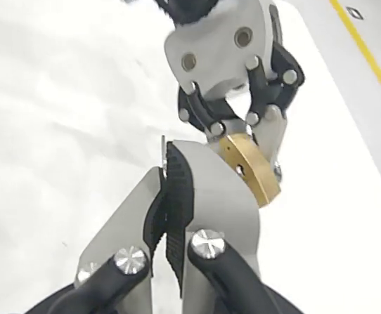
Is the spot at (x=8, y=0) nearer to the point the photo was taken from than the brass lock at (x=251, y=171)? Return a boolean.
false
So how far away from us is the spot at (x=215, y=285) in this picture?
about 80 mm
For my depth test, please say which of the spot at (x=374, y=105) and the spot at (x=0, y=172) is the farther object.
the spot at (x=374, y=105)
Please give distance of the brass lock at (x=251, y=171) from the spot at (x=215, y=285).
about 130 mm
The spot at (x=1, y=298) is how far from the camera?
about 271 mm
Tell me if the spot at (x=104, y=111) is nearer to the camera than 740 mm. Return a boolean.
true
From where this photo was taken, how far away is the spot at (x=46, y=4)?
about 472 mm
